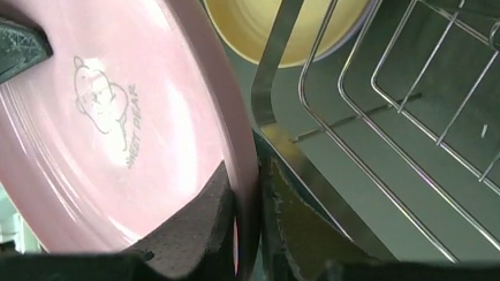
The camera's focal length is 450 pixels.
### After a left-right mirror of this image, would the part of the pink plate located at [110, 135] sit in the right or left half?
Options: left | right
right

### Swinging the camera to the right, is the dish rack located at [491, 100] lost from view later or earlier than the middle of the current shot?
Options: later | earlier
later

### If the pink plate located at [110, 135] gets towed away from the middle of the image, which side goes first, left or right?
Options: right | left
left

